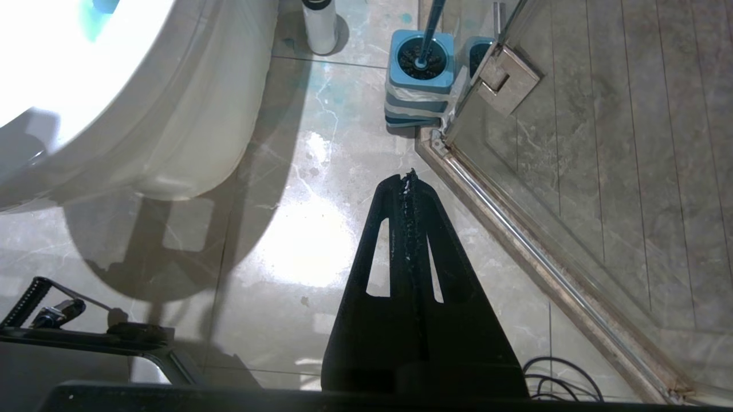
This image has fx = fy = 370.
Input: Judge whether the toilet brush at [421, 60] lies more than 300 millimetres away from the camera.
Output: yes
Input: Estimate how far pixel [294, 71] lies from the toilet brush at [421, 60] in the physical scene. Give it in millimetres. Digits only.
Output: 300
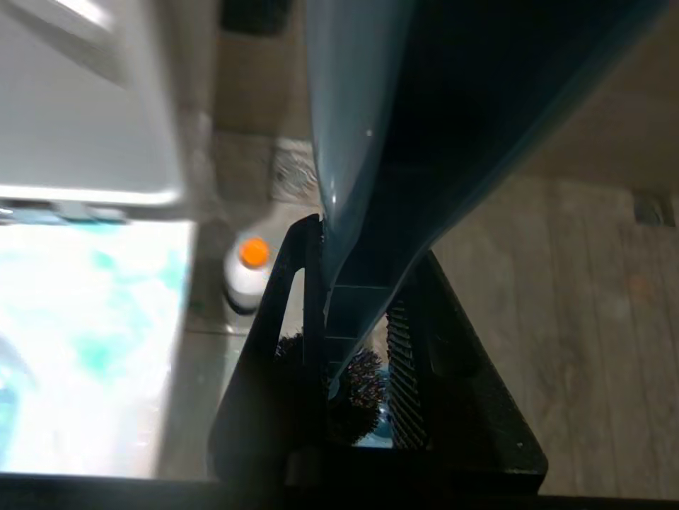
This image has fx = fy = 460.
Input: Judge whether pixel [469, 258] lies more than 700 millimetres away from the camera.
Output: yes
Input: Estimate how far pixel [655, 218] lies from pixel [535, 229] in the physical scene. Give it in millimetres. Digits only.
Output: 309
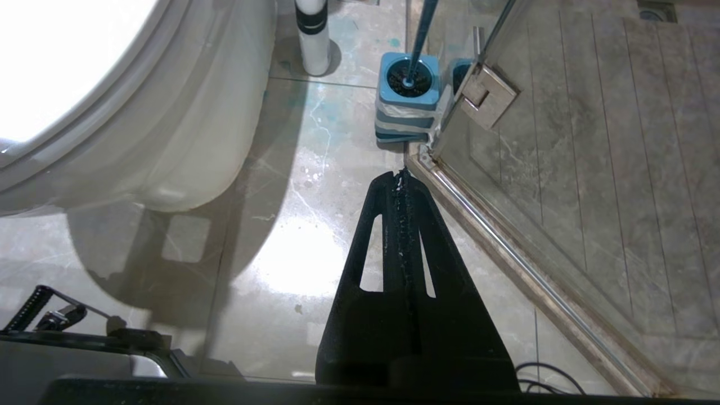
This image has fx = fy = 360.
Input: Judge whether pixel [246, 232] lies more than 480 millimetres away from the camera.
Output: yes
Input: Estimate how far pixel [246, 232] lies from pixel [442, 122] in the physical scene. Give it in millimetres. Digits only.
Output: 416
